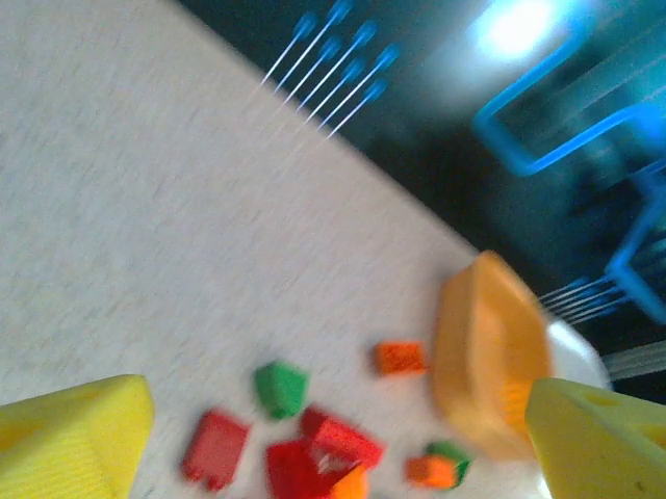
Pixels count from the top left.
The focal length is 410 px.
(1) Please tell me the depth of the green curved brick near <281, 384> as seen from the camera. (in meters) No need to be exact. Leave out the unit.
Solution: 0.29
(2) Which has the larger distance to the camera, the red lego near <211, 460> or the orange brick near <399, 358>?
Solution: orange brick
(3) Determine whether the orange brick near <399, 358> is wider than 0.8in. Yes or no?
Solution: yes
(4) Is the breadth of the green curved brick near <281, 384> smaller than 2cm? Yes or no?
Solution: no
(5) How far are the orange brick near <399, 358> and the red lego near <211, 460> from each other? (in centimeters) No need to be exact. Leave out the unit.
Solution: 21
